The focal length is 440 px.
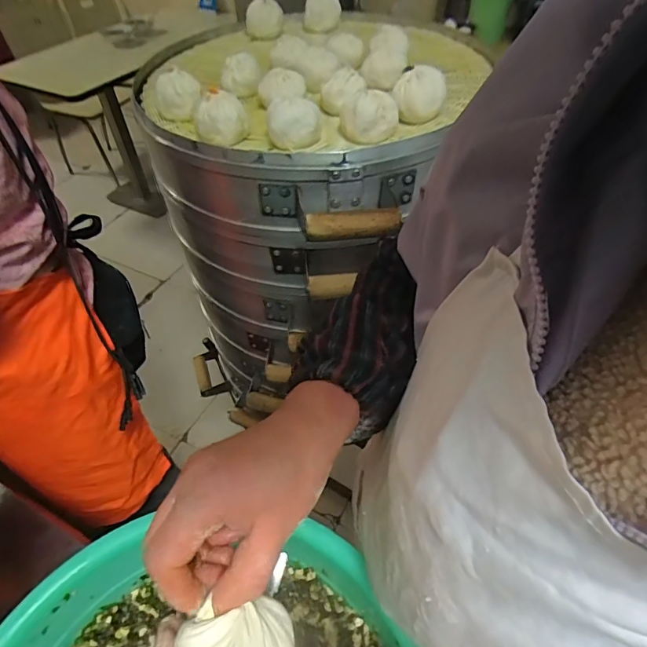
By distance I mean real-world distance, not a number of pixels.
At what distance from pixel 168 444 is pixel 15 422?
3.011ft

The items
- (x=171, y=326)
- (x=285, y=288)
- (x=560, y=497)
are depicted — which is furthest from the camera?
(x=171, y=326)

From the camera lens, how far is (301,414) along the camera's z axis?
269mm

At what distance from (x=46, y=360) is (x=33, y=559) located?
0.244 meters

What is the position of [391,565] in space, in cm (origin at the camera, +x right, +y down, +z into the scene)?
(4.1, 14.7, 27.0)

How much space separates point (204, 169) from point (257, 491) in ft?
1.353

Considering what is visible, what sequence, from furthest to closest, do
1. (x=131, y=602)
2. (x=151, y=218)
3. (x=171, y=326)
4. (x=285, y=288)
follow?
(x=151, y=218) → (x=171, y=326) → (x=285, y=288) → (x=131, y=602)

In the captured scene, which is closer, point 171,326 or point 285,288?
point 285,288

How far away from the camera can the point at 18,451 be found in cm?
61.3

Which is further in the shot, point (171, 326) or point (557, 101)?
point (171, 326)

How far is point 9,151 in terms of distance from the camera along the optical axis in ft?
1.453

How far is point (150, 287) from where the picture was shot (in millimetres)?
1945

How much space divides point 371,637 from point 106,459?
0.518 metres

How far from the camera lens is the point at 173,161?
0.552 meters

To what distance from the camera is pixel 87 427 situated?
0.653 metres

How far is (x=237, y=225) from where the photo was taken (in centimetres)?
57.5

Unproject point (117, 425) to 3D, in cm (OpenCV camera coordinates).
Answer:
(-32.4, 16.1, 69.6)

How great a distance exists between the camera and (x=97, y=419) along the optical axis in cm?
66.4

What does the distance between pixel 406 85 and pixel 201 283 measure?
40.7 centimetres

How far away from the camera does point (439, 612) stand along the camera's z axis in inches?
8.69

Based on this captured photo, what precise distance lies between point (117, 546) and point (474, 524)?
1.130ft

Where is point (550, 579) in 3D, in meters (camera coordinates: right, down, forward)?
(0.081, 0.091, 0.158)

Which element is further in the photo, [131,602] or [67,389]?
[67,389]
